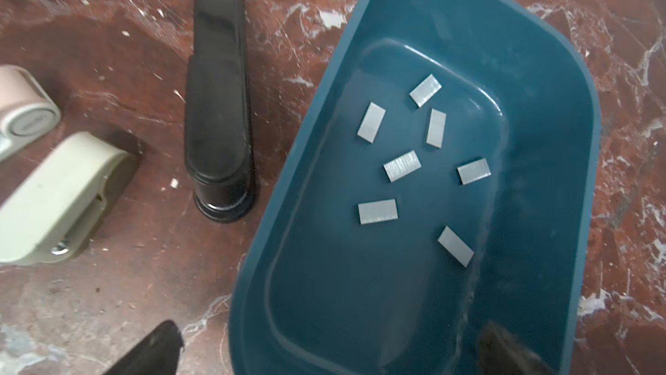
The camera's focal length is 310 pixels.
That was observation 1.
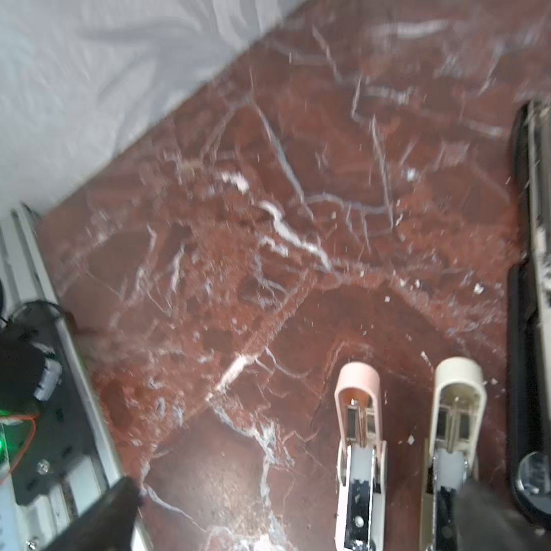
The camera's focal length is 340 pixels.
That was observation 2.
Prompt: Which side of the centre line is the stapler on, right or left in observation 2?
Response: right

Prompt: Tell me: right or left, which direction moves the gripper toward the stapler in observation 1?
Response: left

